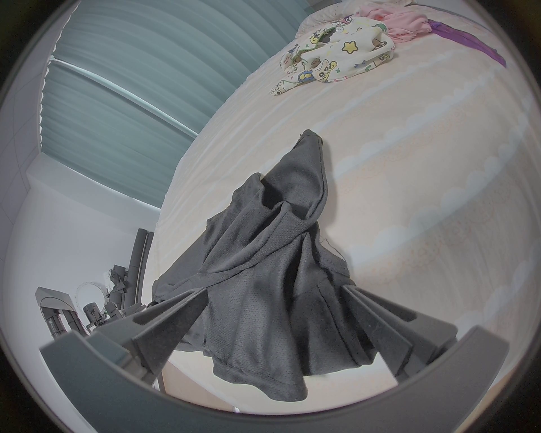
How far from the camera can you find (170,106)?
1.048 m

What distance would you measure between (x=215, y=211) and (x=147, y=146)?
186.7 centimetres

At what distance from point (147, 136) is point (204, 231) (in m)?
1.824

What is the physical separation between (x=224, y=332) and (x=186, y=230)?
12.01 inches

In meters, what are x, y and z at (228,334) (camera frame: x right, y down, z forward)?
(-0.040, 0.114, 0.115)

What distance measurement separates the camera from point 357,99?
0.137 m

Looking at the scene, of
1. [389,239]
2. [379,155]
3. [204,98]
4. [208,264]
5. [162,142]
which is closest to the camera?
[389,239]

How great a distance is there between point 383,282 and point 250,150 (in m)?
0.275

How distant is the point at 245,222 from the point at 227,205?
10.2 cm

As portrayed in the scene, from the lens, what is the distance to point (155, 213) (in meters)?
2.097

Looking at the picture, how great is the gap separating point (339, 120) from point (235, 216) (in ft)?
0.598

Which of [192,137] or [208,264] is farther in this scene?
[192,137]

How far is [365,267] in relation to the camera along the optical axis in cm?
9.0

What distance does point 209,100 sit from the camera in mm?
1112

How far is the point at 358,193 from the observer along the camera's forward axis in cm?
11.1

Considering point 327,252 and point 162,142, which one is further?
point 162,142

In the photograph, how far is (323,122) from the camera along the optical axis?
0.163 m

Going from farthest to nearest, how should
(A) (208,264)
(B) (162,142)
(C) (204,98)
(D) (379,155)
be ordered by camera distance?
(B) (162,142)
(C) (204,98)
(A) (208,264)
(D) (379,155)

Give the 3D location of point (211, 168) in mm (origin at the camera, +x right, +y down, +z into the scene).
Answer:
(-170, -140, 395)

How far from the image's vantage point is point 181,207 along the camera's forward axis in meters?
0.487

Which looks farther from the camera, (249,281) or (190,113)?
(190,113)

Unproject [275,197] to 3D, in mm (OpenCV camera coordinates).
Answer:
(6, -21, 159)

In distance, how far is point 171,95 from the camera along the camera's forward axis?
3.158ft
